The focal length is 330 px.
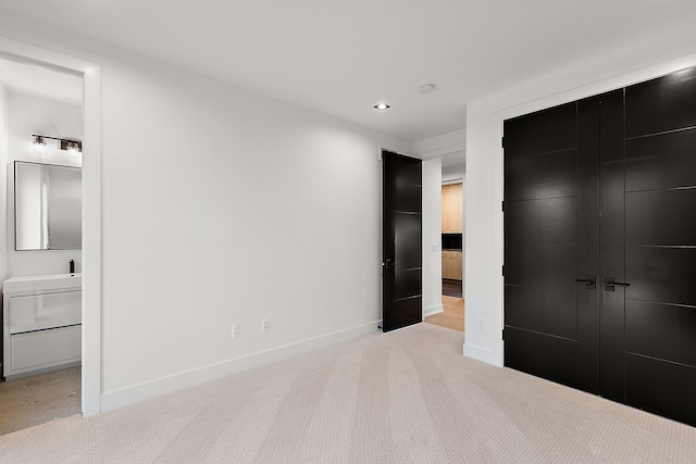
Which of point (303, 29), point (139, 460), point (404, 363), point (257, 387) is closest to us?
point (139, 460)

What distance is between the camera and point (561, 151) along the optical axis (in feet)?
9.27

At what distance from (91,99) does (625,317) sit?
4.26 meters

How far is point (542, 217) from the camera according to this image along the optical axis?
294 cm

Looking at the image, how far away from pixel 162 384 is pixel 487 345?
299cm

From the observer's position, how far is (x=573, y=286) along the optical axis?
2770mm

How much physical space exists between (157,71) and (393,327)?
3762 mm

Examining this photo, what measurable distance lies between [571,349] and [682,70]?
221cm

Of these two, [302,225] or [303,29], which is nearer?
[303,29]

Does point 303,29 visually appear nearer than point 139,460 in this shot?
No

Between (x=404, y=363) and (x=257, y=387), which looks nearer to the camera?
(x=257, y=387)

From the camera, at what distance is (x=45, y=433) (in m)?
2.12

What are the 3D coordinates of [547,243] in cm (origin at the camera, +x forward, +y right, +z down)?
(292, 179, 11)

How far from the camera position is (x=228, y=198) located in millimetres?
3002

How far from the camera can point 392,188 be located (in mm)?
4387

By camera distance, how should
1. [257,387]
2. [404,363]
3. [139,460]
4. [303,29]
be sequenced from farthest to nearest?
1. [404,363]
2. [257,387]
3. [303,29]
4. [139,460]

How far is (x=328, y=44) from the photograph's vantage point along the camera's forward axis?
2.38 m

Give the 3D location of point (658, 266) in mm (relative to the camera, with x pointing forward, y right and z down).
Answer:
(2344, 2233, 250)

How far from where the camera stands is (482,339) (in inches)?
132

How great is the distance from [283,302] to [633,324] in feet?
9.75

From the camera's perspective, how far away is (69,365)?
319cm

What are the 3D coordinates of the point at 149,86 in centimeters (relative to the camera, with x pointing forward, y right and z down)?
(258, -157, -115)

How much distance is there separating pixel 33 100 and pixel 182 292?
8.59ft
